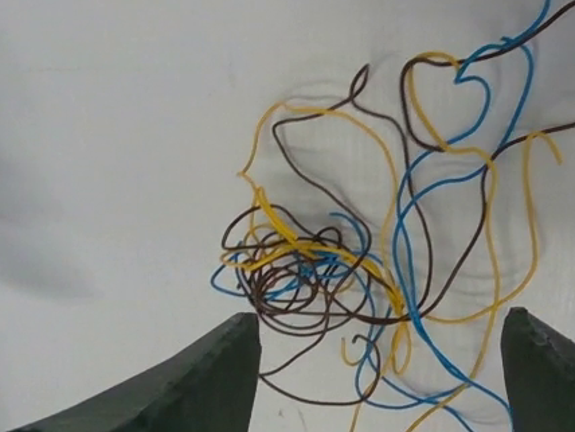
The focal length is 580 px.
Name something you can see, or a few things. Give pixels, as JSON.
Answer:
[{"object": "cables", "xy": [401, 267]}]

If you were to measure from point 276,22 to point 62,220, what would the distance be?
23.2 cm

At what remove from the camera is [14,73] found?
16.42 inches

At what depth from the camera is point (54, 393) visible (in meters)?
0.524

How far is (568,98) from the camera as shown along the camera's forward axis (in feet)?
0.724

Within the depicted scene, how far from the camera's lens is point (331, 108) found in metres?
0.285

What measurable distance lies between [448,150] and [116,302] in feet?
0.901

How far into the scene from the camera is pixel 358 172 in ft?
0.942

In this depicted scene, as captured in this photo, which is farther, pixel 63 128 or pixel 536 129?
pixel 63 128

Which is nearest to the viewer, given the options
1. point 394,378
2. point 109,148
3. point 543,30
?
point 543,30

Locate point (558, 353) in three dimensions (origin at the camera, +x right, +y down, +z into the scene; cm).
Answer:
(5.0, 2.5, 10.0)

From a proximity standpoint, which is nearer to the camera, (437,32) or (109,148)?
(437,32)

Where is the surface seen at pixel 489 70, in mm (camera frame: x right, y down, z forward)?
(85, -61, 236)

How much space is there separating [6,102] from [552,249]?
369 mm

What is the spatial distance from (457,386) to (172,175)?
0.669 ft

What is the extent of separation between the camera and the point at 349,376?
1.081 feet

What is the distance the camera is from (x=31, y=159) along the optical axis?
43.5cm

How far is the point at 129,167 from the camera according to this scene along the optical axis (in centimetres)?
38.0
